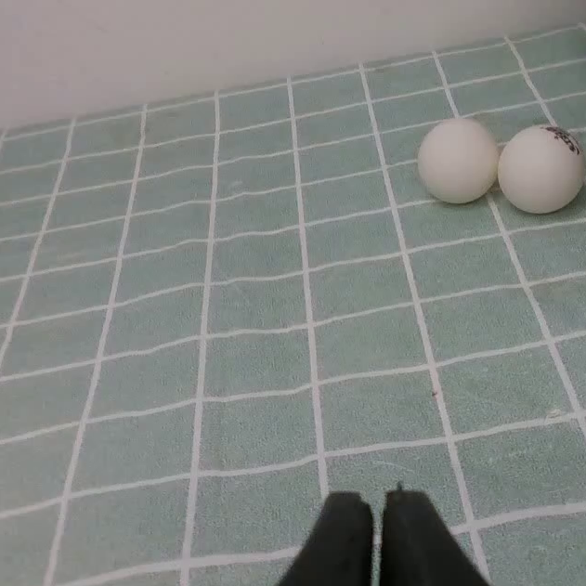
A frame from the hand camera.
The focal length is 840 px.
Q1. The ball at (541, 163) width?
A1. 39 mm

